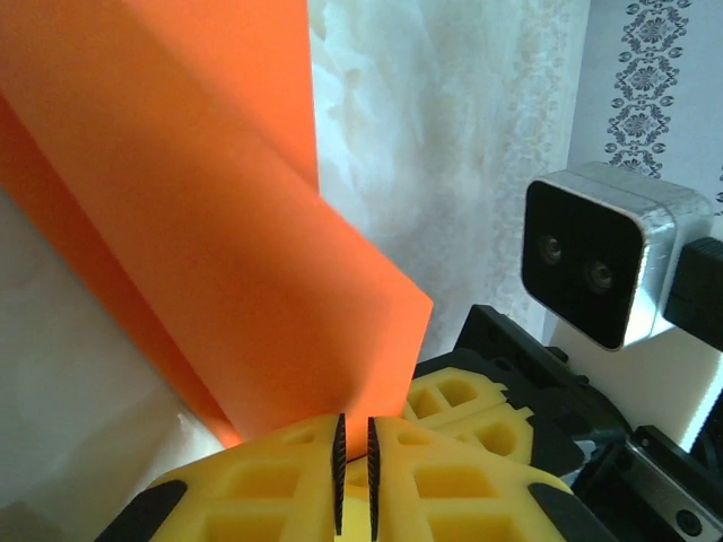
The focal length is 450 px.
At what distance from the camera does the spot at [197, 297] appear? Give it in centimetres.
About 7.4 centimetres
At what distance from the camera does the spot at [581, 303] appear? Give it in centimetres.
About 12.5 centimetres
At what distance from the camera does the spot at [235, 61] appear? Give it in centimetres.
About 8.3 centimetres
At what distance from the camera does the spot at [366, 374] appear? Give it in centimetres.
About 9.4 centimetres
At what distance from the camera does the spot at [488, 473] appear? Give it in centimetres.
About 6.8 centimetres
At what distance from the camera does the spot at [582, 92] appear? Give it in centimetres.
About 61.9 centimetres
